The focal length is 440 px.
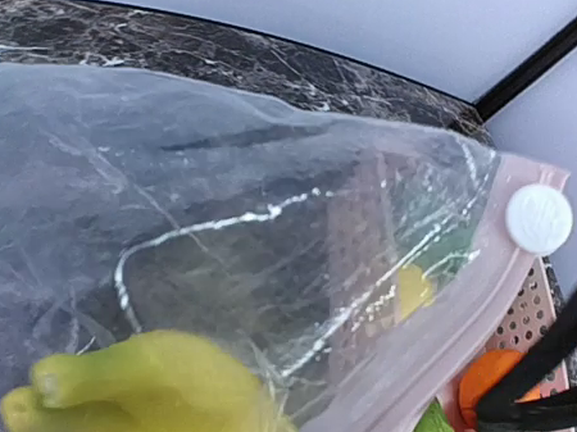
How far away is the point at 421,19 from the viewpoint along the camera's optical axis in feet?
1.777

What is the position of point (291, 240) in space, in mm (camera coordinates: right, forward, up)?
(2, 336, -19)

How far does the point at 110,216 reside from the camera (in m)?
0.274

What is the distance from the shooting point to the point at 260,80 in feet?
1.393

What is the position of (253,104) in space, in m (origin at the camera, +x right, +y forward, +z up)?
(-0.032, 0.397, 0.103)

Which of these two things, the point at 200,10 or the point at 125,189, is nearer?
the point at 125,189

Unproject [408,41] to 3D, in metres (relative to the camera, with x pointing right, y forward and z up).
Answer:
(0.168, 0.575, 0.248)

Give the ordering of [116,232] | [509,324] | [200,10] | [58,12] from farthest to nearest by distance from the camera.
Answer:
[200,10]
[509,324]
[58,12]
[116,232]

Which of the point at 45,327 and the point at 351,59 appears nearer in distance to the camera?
the point at 45,327

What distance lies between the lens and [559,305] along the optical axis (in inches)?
21.21

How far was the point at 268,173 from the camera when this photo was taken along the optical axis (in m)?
0.362

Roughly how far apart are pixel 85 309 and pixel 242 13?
0.384 m

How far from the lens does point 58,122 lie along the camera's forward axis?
0.942 feet

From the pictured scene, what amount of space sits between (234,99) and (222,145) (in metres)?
0.060

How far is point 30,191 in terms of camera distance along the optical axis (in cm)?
25.2

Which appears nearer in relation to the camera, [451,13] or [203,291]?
[203,291]

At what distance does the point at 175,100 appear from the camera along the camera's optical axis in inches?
13.92

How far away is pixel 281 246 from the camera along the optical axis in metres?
0.330

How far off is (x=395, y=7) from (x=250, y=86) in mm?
250

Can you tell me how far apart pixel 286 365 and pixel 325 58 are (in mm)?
374

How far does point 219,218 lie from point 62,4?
0.263 metres

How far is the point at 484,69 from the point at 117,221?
63.6 centimetres

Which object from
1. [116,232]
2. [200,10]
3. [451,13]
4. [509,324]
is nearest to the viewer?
[116,232]
